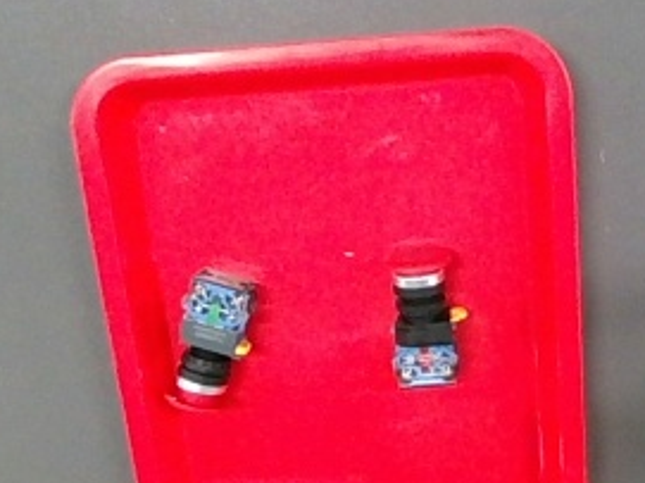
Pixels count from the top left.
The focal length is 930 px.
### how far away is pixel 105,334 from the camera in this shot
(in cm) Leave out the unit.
56.5

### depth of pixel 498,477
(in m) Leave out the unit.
0.543

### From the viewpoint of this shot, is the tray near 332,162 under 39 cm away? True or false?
false

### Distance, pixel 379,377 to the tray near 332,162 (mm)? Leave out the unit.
128

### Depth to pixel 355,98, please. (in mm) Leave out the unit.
519

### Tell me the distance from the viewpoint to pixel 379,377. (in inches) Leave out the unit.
21.4

